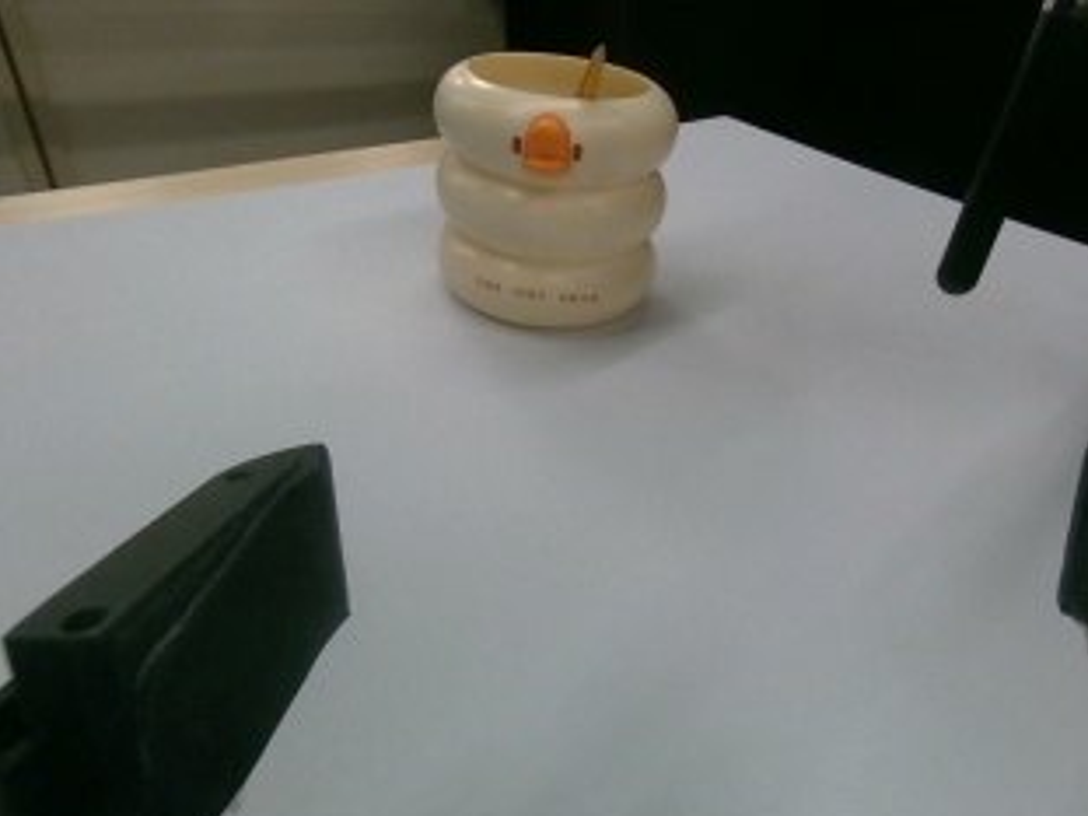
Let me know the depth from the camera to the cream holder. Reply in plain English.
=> Looks like 30.4 cm.
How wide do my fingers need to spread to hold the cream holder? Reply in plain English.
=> About 9.6 cm, judging by the image.
